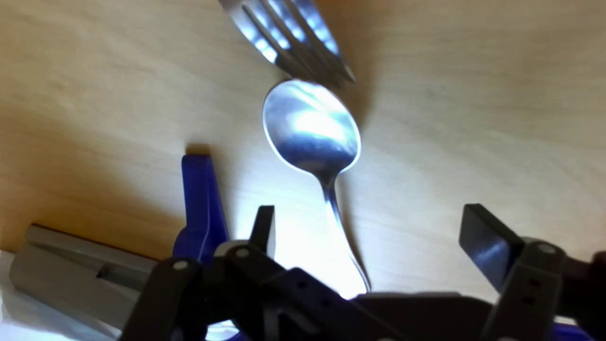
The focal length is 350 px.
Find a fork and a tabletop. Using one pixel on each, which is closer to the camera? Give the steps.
Fork: at (289, 37), depth ~ 12.4 cm
Tabletop: at (450, 141), depth ~ 16.2 cm
Compare the depths: 12.4 < 16.2
Closer to the camera: fork
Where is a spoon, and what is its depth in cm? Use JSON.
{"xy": [315, 141], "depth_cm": 16.2}
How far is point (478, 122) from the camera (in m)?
0.153
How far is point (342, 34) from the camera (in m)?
0.136
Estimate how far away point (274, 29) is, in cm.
12.1
